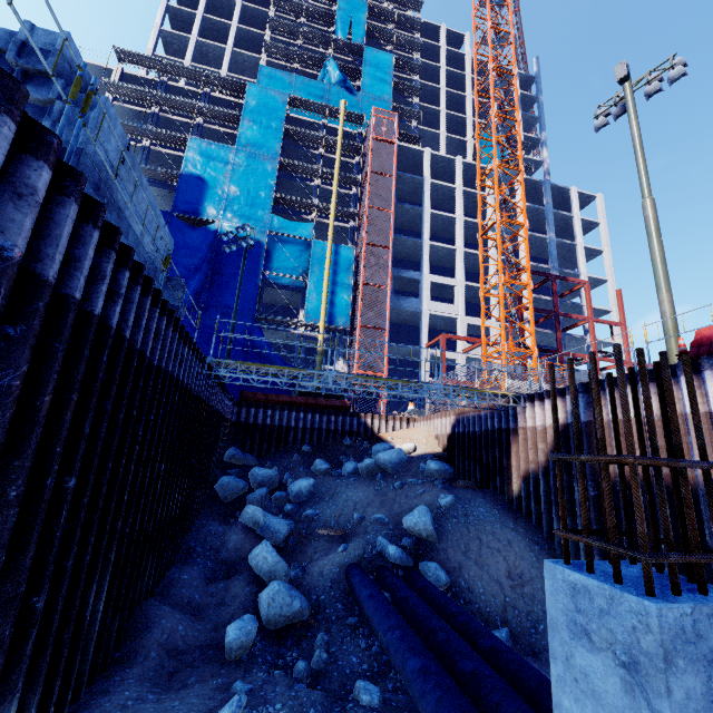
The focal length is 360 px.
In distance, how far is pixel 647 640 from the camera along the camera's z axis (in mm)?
1416

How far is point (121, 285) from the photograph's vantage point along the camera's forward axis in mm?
5043

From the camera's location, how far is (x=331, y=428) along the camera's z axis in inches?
898

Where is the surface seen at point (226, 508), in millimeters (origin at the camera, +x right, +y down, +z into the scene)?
(-5524, 6472, 15172)

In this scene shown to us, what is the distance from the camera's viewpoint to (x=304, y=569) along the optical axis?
11719mm

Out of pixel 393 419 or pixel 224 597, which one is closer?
pixel 224 597

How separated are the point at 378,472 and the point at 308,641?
10.1m

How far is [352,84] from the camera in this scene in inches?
1800

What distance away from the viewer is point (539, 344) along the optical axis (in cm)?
4297

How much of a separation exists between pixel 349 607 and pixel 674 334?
12.0 m

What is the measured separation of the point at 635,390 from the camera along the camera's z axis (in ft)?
6.93

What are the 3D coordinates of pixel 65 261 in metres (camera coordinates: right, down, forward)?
(-3.18, -1.04, 3.89)

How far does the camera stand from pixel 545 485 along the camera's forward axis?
12391mm

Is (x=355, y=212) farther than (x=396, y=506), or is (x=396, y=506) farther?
(x=355, y=212)

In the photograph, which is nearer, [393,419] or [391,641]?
[391,641]

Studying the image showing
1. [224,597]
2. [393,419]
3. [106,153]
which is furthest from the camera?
[393,419]

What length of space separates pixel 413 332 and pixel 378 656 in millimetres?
33083

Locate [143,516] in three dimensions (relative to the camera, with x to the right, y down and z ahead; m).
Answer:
(-4.40, 3.29, 7.35)

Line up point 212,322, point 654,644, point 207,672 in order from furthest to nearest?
point 212,322 → point 207,672 → point 654,644

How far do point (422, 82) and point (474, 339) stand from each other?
40647mm

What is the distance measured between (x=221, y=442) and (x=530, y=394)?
14.3 m

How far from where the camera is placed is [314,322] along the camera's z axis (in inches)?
1209

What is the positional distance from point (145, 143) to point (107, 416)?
3787cm
